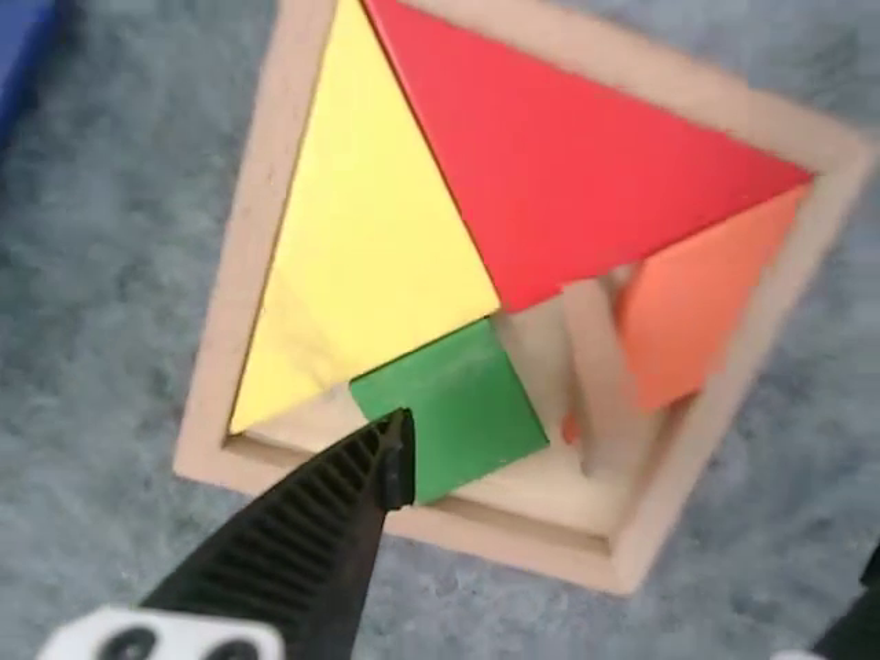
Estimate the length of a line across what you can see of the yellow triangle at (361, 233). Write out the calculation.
Physical span ≈ 4.2 cm
Opposite edges: (284, 214), (482, 263)
Span in the image = √((482 − 284)² + (263 − 214)²) = 204 px
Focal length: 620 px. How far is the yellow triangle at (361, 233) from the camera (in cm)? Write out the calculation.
Distance from the camera = focal length × physical span ÷ span in the image = 620 × 4.2 ÷ 204 = 12.8 cm
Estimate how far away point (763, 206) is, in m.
0.131
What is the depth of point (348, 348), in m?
0.138
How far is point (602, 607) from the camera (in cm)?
17.5
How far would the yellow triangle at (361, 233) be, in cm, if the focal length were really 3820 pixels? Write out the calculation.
Distance from the camera = focal length × physical span ÷ span in the image = 3820 × 4.2 ÷ 204 = 78.6 cm
